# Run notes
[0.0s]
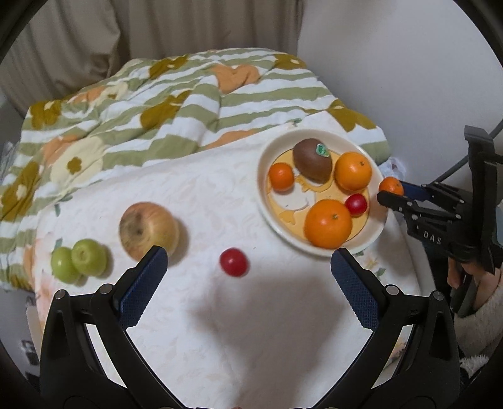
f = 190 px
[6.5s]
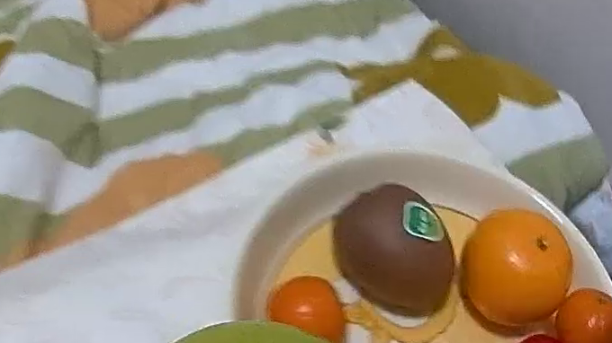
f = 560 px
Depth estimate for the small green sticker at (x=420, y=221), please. 0.246 meters.
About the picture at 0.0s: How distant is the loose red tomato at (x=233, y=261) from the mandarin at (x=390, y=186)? 0.207 meters.
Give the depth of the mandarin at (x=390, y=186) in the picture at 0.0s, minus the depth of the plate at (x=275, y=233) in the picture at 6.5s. -0.074 meters.
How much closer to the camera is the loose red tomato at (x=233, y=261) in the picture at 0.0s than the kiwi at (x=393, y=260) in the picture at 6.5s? 0.045 meters.
